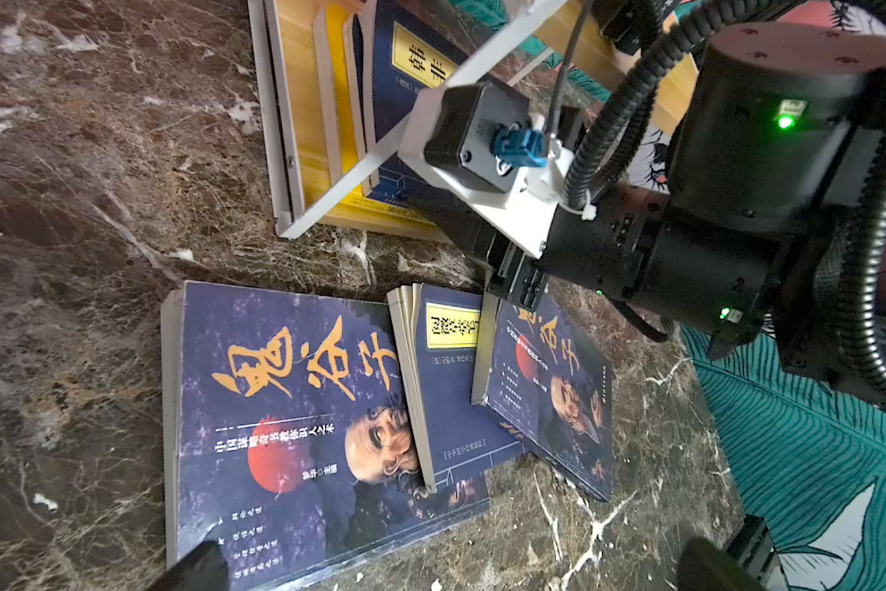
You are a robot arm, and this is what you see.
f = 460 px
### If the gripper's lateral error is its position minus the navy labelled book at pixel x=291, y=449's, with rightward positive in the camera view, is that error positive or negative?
positive

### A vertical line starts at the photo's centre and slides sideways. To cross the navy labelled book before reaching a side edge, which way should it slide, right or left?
left

